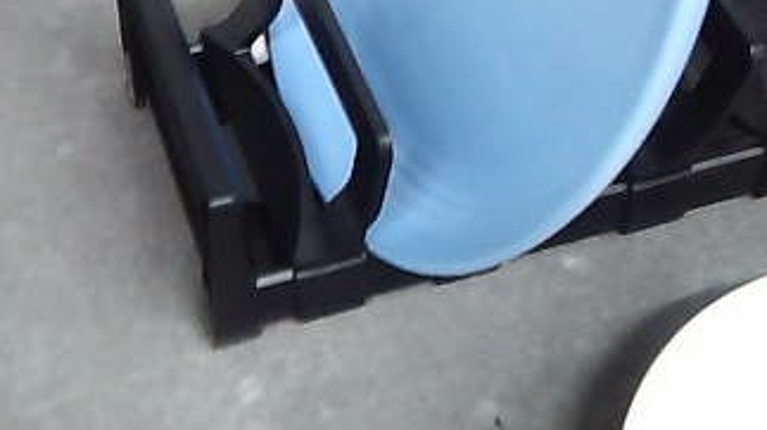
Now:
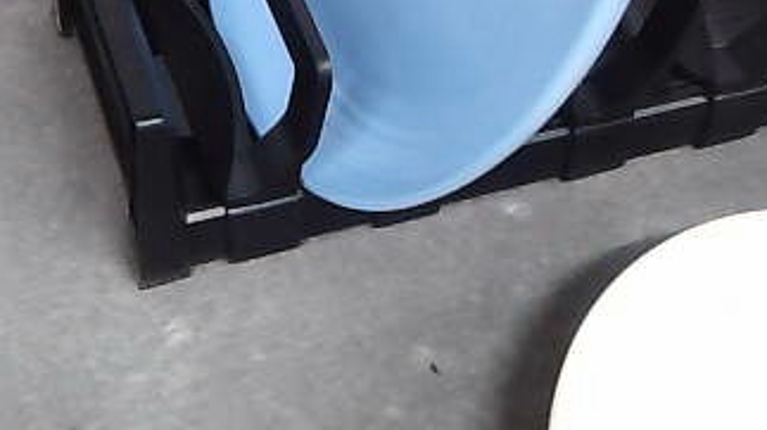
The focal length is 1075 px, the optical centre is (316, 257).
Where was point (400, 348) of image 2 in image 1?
[464, 403]
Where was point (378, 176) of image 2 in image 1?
[439, 238]
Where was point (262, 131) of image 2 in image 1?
[327, 197]
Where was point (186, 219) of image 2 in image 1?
[256, 283]
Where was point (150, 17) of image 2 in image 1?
[218, 90]
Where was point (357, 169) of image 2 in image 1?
[419, 231]
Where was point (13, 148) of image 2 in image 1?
[91, 216]
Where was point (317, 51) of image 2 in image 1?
[376, 125]
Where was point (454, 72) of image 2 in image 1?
[510, 138]
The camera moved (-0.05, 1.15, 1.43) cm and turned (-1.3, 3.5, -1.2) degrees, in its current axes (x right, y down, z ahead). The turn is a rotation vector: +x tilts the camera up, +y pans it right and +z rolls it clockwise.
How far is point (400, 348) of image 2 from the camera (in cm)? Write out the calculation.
Same point in image 1: (464, 403)
Lens distortion: small
Corrected for the turn = (464, 403) rotated by (1.3, -3.5, 1.2) degrees = (394, 380)
Shift in y = 380 − 348 = 32 px
Pixels from centre = 380 − 257 = 123 px
Depth = (focal length × move down − pixels from centre × move ahead) ÷ shift = (1075 × 1.15 − 123 × 1.43) ÷ 32 = (1236.25 − 175.89) ÷ 32 = 1060.36 ÷ 32 = 33.1 cm
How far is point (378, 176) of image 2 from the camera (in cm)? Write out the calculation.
Same point in image 1: (439, 238)
Lens distortion: small
Corrected for the turn = (439, 238) rotated by (1.3, -3.5, 1.2) degrees = (374, 216)
Shift in y = 216 − 176 = 40 px
Pixels from centre = 216 − 257 = -41 px
Depth = (focal length × move down − pixels from centre × move ahead) ÷ shift = (1075 × 1.15 − (-41) × 1.43) ÷ 40 = (1236.25 − (-58.63)) ÷ 40 = 1294.88 ÷ 40 = 32.4 cm
